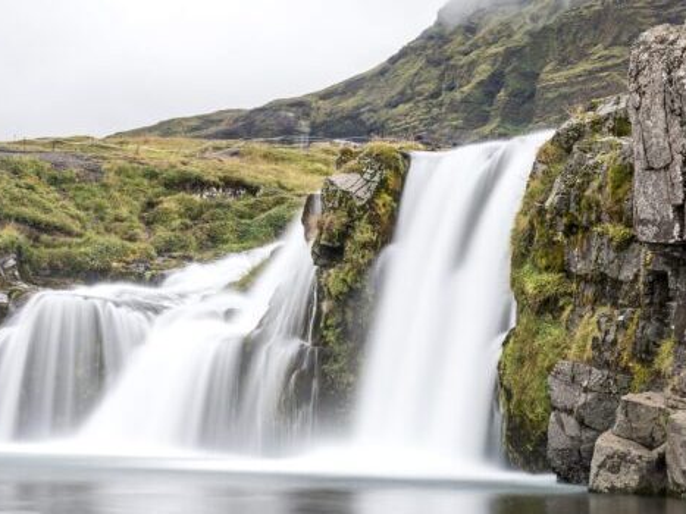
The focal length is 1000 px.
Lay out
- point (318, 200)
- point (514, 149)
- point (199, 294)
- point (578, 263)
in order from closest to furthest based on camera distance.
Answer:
1. point (578, 263)
2. point (514, 149)
3. point (318, 200)
4. point (199, 294)

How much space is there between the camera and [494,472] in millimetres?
26186

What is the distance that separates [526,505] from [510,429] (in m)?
7.01

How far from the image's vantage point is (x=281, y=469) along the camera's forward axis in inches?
1147

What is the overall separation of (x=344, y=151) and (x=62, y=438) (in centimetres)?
1637

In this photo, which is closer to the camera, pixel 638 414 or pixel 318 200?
pixel 638 414

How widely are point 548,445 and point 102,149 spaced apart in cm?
6209

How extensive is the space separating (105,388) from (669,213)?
1044 inches

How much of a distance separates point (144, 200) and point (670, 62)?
4586 cm

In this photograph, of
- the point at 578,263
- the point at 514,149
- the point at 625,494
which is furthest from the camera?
the point at 514,149

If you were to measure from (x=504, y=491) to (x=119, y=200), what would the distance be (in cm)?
4470

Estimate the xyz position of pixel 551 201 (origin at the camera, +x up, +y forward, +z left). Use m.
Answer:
(1.44, 26.23, -5.45)

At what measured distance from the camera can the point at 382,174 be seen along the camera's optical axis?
3541cm

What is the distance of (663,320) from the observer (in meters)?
22.8

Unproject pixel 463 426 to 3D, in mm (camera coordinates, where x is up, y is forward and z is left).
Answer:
(-4766, 28106, -3378)

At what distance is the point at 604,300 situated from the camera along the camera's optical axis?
79.1 ft

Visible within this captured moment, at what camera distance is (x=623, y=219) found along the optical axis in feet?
78.2

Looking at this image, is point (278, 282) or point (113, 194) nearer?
point (278, 282)

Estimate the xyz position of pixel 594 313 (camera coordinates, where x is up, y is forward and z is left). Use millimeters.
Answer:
(-1348, 23937, -5978)

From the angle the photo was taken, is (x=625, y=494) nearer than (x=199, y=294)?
Yes

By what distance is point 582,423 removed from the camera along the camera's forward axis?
2275 centimetres

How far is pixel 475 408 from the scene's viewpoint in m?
28.0

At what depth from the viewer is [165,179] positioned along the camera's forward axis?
2595 inches
